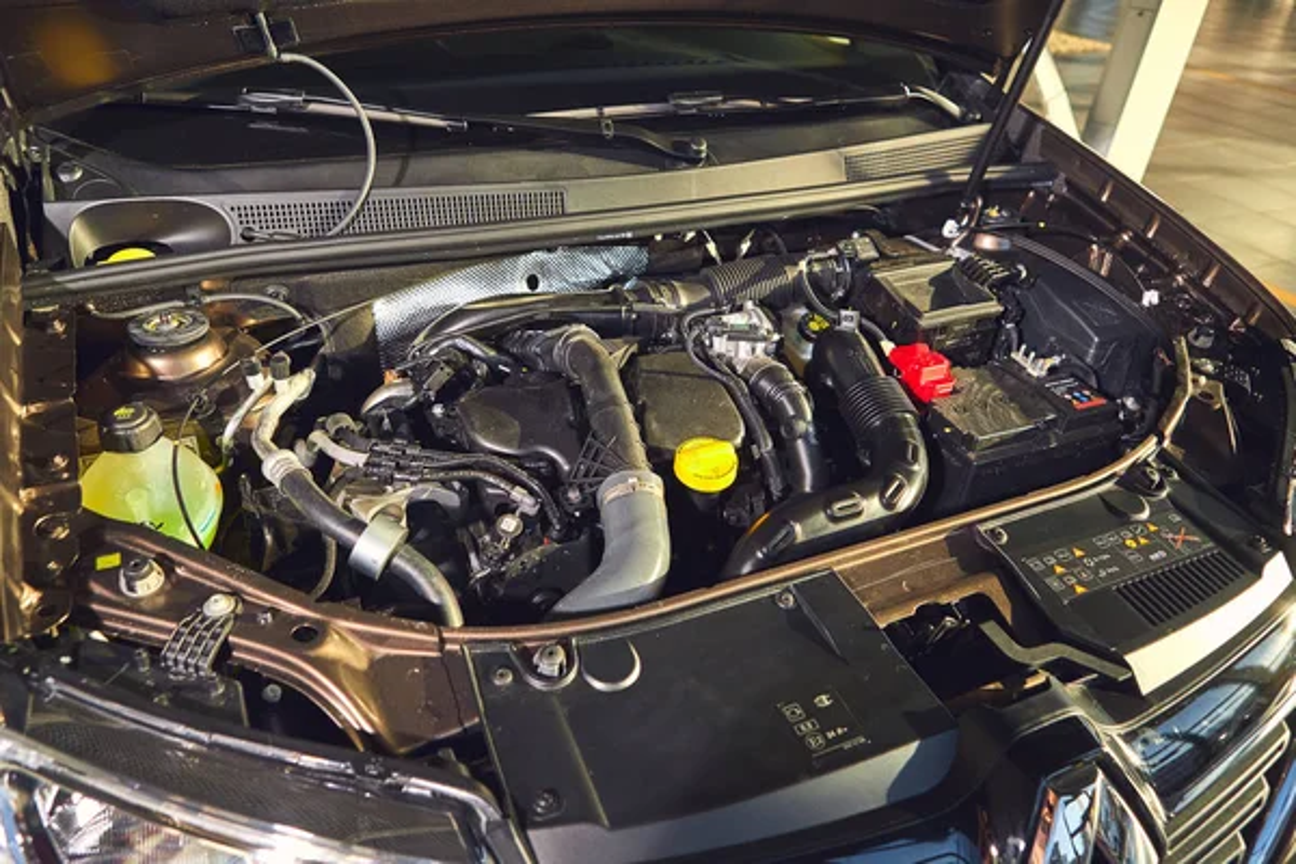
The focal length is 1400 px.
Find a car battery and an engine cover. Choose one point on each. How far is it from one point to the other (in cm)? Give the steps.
Car battery: pixel (1016, 435), depth ≈ 156.8 cm
Engine cover: pixel (523, 420), depth ≈ 152.8 cm
Difference across the image ≈ 54.8 cm
Depth difference = 156.8 - 152.8 = 4.0 cm
Straight-line distance = √(difference across the image² + depth difference²) = √(54.8² + 4.0²) = 54.9 cm
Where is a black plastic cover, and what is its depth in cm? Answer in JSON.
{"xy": [1128, 562], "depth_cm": 142.8}
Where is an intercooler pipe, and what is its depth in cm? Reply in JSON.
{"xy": [618, 303], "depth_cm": 168.8}
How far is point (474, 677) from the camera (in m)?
1.249
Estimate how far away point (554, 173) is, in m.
1.753
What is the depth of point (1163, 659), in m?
1.351
